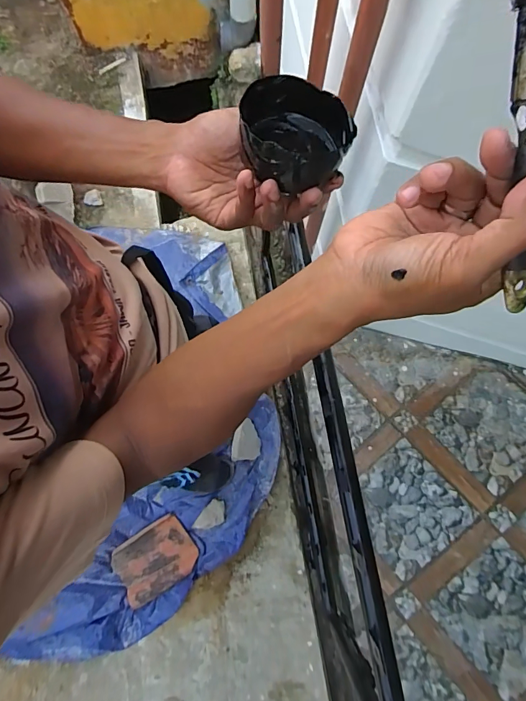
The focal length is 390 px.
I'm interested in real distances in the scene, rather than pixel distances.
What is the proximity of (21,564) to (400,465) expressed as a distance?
1.218m

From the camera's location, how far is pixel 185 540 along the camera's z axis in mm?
1241

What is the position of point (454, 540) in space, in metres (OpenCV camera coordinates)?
(0.580, 0.576, 1.190)

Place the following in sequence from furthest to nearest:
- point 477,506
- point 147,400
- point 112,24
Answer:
1. point 112,24
2. point 477,506
3. point 147,400

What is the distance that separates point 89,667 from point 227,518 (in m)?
0.628

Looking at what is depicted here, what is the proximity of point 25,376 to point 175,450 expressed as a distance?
0.123m

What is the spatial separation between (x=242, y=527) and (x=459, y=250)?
121.4 cm

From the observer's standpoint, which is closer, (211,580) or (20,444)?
(20,444)

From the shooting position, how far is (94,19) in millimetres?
1651

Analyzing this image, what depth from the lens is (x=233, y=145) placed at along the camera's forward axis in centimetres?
32.1

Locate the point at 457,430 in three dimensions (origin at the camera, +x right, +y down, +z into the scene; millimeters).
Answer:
(625, 258, 1262)

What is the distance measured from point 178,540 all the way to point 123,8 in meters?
2.085

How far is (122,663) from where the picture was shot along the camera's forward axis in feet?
3.984

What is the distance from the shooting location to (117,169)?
0.334 meters

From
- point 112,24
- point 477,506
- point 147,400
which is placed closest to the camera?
point 147,400

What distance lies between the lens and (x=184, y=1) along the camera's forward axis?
5.373 ft

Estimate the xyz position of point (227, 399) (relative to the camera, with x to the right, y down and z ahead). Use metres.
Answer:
(-0.026, 0.037, 0.293)

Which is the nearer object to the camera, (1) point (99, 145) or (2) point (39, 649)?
(1) point (99, 145)

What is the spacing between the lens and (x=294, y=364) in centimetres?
26.8

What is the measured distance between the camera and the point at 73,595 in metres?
1.239

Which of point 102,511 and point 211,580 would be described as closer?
point 102,511

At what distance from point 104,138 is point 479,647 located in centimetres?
150.9

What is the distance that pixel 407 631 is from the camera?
1.157 metres
